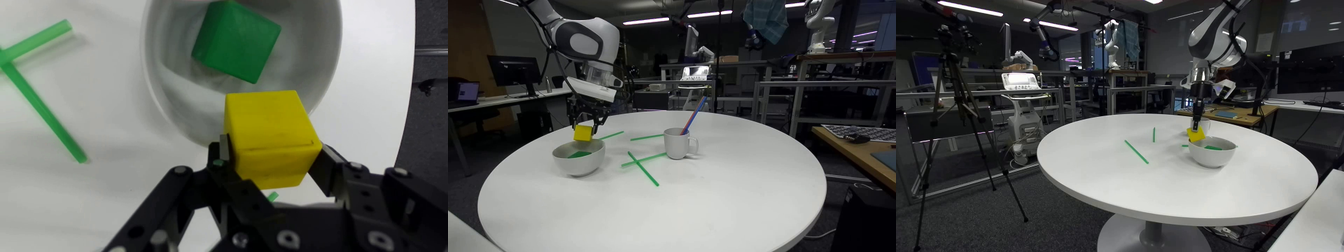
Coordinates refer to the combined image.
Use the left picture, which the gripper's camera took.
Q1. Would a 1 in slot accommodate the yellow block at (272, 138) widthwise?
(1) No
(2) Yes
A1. 1

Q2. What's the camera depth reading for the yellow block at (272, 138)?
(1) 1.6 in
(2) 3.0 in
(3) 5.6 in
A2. 3

